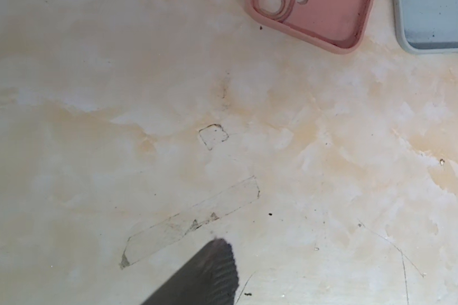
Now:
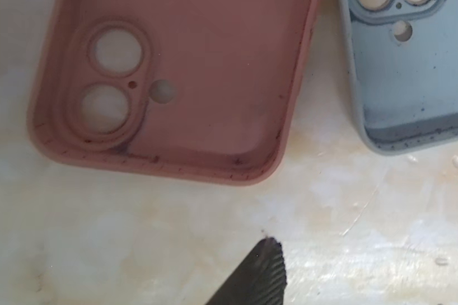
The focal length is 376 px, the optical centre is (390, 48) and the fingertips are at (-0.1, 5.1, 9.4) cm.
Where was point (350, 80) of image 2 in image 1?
[397, 11]
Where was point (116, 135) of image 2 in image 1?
[277, 16]
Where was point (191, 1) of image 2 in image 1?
out of view
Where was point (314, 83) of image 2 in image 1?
[376, 11]
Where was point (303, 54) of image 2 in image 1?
out of view
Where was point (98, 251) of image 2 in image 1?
[256, 82]
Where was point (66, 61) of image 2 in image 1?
out of view
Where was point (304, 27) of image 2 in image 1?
out of view
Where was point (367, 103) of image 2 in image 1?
[404, 25]
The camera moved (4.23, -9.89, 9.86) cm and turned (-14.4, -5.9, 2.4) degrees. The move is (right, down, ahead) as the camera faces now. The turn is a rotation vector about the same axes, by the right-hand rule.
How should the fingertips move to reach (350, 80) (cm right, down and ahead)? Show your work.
Match in image 1: (397, 11)
Lens distortion: small
With the camera's turn undone = (397, 11) rotated by (14.4, 5.9, -2.4) degrees = (434, -91)
Shift in y = -91 - 80 = -171 px
Pixels from centre = -91 - 48 = -139 px
Depth = (focal length * move down - pixels from centre * move ahead) / shift = (376 * (-9.89) - (-139) * 9.86) / (-171) = (-3718.64 - (-1370.54)) / (-171) = -2348.1 / (-171) = 13.7 cm
Right of the camera = (x - centre x) * depth / focal length = (350 - 390) * 13.7 / 376 = -1.5 cm
Down from the camera = (y - centre y) * depth / focal length = (80 - 48) * 13.7 / 376 = 1.2 cm
Offset = (right, down, depth) - fingertips = (-1.5, 1.2, 13.7) - (-0.1, 5.1, 9.4) = (-1.4, -3.9, 4.3) cm
Between the fingers? no
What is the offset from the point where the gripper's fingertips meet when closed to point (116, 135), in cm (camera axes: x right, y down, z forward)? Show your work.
Match in image 1: (277, 16)
Lens distortion: small
With the camera's turn undone = (277, 16) rotated by (14.4, 5.9, -2.4) degrees = (310, -77)
Shift in y = -77 - 135 = -212 px
Pixels from centre = -77 - 48 = -125 px
Depth = (focal length * move down - pixels from centre * move ahead) / shift = (376 * (-9.89) - (-125) * 9.86) / (-212) = (-3718.64 - (-1232.5)) / (-212) = -2486.14 / (-212) = 11.7 cm
Right of the camera: about -8.6 cm
Down from the camera: about 2.5 cm
Offset = (right, down, depth) - fingertips = (-8.6, 2.5, 11.7) - (-0.1, 5.1, 9.4) = (-8.5, -2.6, 2.3) cm
Between the fingers? no
